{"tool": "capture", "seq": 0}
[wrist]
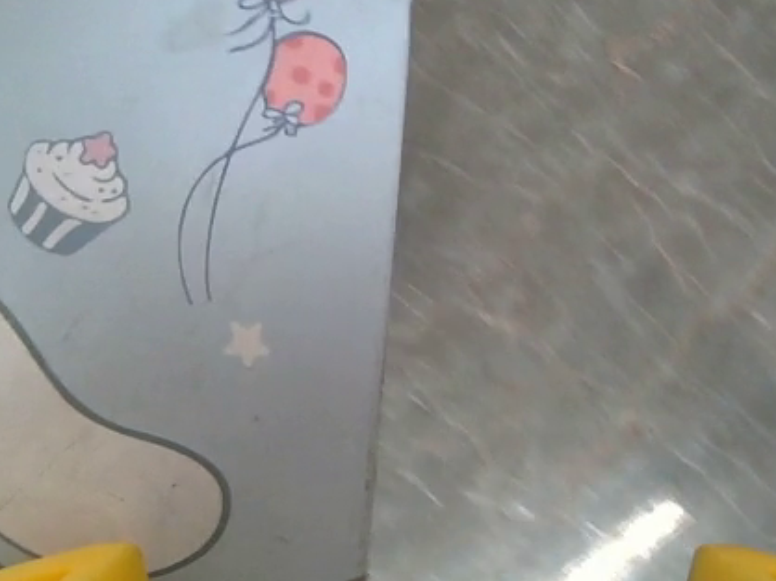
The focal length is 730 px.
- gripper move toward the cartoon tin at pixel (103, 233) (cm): left 4.1 / up 4.0 / forward 1.9
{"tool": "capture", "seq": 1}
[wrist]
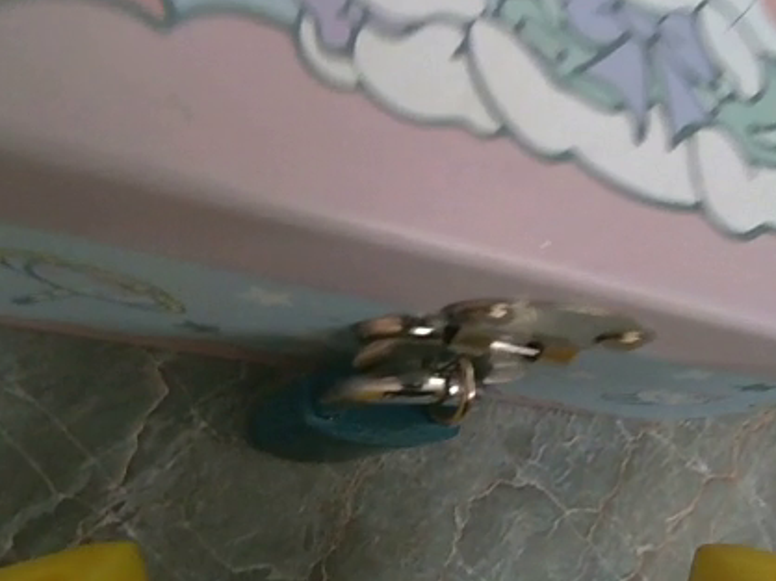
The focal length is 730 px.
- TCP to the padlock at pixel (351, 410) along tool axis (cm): 1.1
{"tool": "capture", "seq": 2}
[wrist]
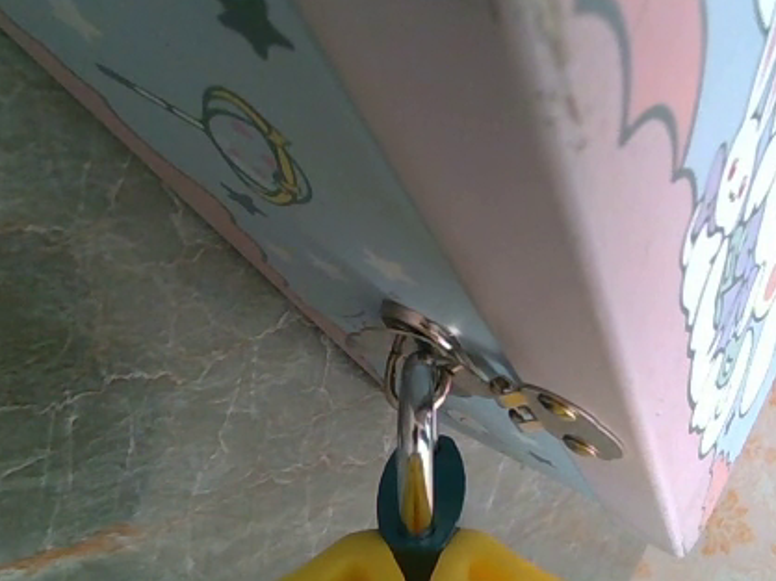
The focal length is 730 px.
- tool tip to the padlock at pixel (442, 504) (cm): 1.0
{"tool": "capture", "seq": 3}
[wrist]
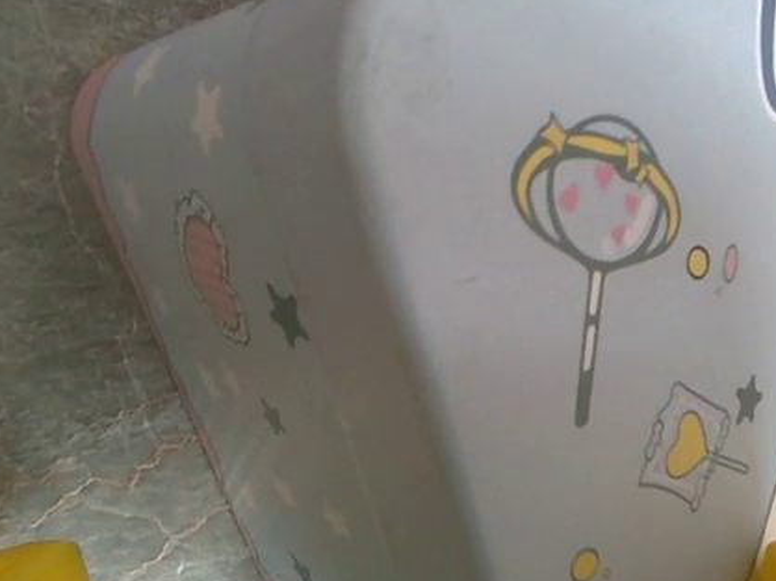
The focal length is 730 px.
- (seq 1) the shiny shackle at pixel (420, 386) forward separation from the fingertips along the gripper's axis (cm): 0.5
